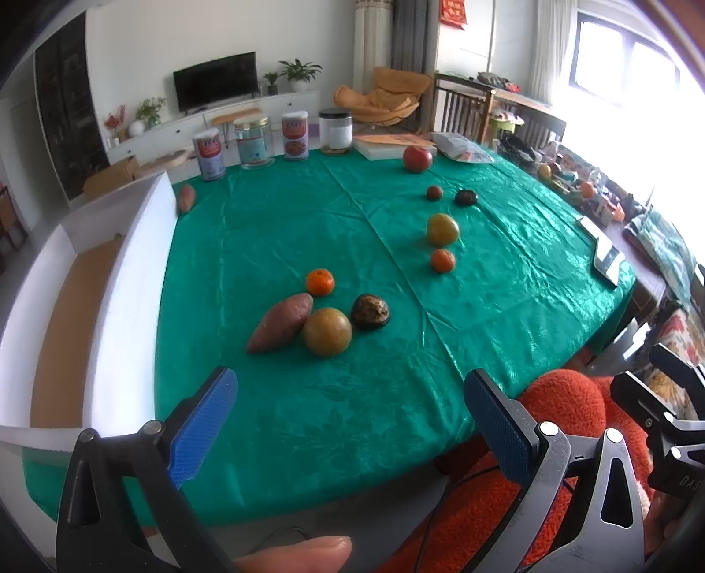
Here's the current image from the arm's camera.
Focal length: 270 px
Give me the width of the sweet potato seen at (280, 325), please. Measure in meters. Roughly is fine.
0.04
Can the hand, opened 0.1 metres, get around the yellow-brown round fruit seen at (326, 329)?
yes
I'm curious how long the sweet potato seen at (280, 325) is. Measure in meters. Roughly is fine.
0.08
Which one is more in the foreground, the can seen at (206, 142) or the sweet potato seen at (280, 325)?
sweet potato
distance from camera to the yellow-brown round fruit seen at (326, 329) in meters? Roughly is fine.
0.25
